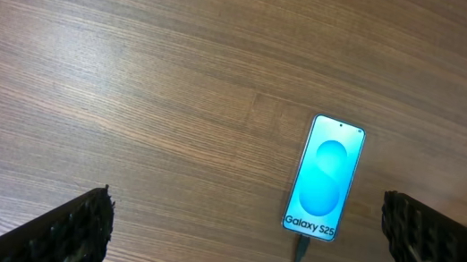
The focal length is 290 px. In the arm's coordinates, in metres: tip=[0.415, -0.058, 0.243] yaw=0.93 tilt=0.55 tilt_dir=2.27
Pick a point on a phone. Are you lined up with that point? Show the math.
Phone: pixel (335, 142)
Spot straight below the gripper: (221, 146)
Offset right in the image ≈ 0.140 m
Offset up in the image ≈ 0.006 m
Image right, in the arm's axes = (cos(yaw), sin(yaw)) = (cos(0.93), sin(0.93)) = (0.598, 0.802)
Image up, in the arm's axes = (-sin(yaw), cos(yaw)) = (-0.802, 0.598)
Move = offset right * image right + offset up * image up = 0.140 * (0.598, 0.802) + 0.006 * (-0.802, 0.598) = (0.079, 0.116) m
Target = tip + move = (0.415, -0.058) + (0.079, 0.116) = (0.494, 0.058) m
Distance to move = sqrt(0.079^2 + 0.116^2) = 0.140 m
Lined up (within 0.02 m)? 0.140 >= 0.02, so no
